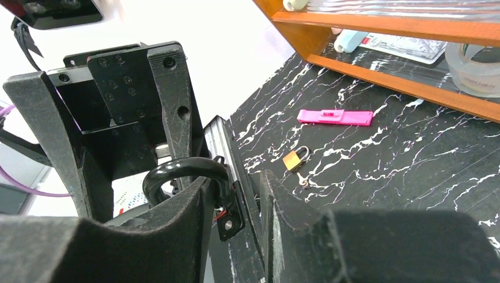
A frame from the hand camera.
**Question:** If I tell someone to run a cable straight from the camera to one object, which needs more cable, the tape roll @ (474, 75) or the brass padlock?
**Answer:** the brass padlock

**Question:** If the brass padlock and the tape roll were packed in a box in reverse order from how the photo shows them, which side would the tape roll be on, left or right?
**Answer:** left

**Question:** If the brass padlock is ranked as more distant from the camera than the tape roll, is that ranking correct or wrong?
**Answer:** correct

**Question:** Which way do you tap the brass padlock, right or left in this view, to open the gap between it and the tape roll?
**Answer:** left

